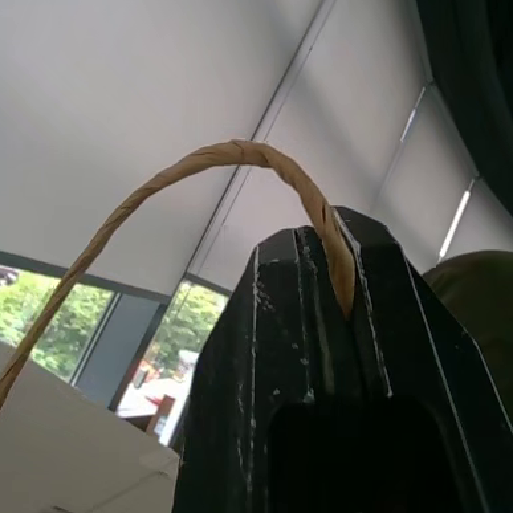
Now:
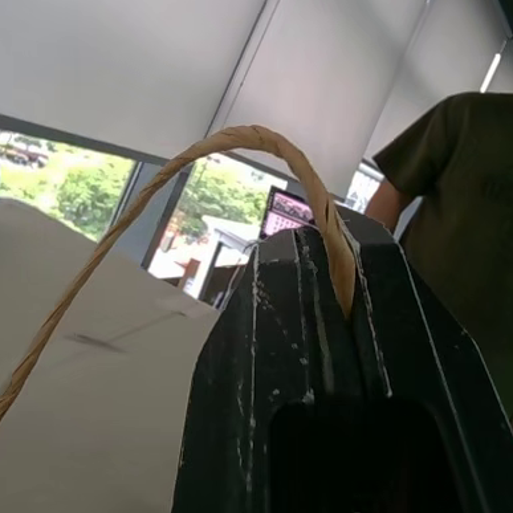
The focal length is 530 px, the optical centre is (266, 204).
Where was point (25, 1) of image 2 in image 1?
[27, 142]
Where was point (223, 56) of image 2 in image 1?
[209, 192]
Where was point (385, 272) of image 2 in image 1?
on the gripper
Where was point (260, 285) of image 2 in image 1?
on the gripper
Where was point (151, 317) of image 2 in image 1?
[131, 479]
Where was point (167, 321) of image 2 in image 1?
[147, 483]
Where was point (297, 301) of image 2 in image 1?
on the gripper
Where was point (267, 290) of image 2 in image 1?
on the gripper
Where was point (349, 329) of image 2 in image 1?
on the gripper
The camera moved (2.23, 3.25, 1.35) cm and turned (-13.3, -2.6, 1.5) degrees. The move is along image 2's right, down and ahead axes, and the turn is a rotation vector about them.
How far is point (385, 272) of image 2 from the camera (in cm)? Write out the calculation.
In image 1: it moves with the camera, so can't triangulate
Depth ≈ 6.9 cm
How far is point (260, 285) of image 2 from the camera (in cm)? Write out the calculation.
In image 1: it moves with the camera, so can't triangulate
Depth ≈ 7.0 cm
